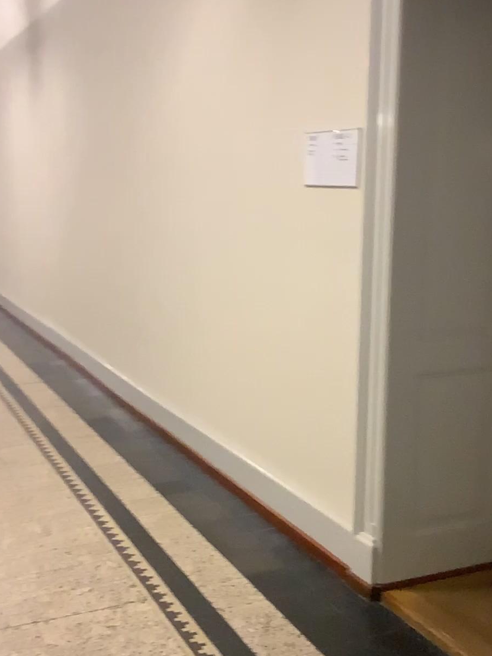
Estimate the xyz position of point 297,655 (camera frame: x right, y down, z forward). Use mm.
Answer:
(170, 1071, 2818)

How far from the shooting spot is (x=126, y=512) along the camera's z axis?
407cm

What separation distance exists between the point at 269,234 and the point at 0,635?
194 centimetres

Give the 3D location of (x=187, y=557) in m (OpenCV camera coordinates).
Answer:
(-0.24, 0.94, 3.58)

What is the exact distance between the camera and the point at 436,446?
327cm

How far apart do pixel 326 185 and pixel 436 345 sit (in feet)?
2.46

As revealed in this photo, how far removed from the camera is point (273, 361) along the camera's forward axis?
386cm

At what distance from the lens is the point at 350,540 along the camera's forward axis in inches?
129

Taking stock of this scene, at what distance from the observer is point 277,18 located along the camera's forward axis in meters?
3.74

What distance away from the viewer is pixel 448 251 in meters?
3.14

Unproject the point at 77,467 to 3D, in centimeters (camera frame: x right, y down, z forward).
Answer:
(-90, 75, 470)

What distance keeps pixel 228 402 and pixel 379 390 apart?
136 cm

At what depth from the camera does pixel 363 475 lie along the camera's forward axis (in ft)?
10.4

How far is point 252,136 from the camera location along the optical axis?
13.1 feet

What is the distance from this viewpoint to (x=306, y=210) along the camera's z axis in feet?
11.6
